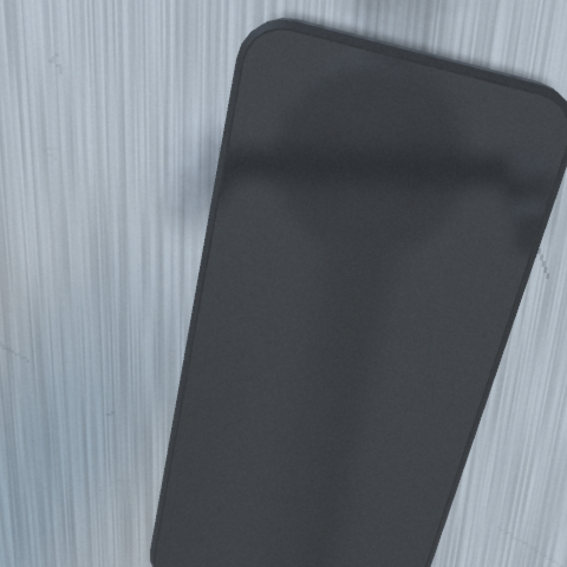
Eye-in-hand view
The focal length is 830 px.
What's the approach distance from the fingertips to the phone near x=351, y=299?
0.068m.
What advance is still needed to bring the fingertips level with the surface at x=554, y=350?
0.074m.
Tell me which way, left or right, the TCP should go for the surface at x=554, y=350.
Right.
